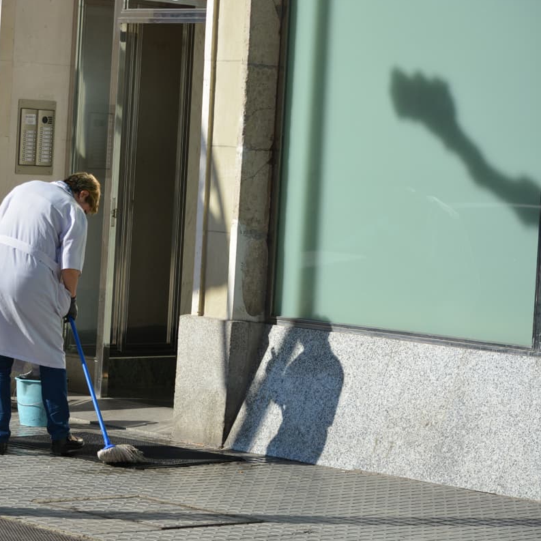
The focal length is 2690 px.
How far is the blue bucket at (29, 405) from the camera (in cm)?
1792.2
